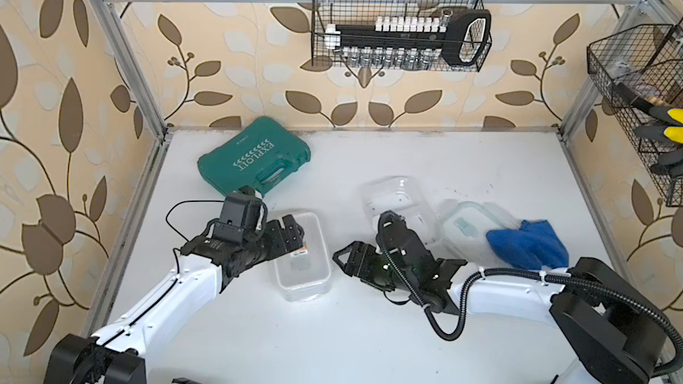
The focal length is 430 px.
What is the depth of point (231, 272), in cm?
62.0
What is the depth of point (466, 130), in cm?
125.2
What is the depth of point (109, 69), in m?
1.056
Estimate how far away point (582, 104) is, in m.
1.177
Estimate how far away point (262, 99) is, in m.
1.186
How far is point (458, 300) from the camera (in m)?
0.625
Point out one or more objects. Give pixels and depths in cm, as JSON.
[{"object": "black socket set holder", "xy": [394, 40], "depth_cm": 86.4}, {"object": "back black wire basket", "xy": [405, 21], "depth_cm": 82.7}]
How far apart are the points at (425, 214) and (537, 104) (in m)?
0.486
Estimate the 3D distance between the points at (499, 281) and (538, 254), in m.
0.416
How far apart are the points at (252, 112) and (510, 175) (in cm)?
72.9
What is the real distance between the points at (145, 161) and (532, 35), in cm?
108.2
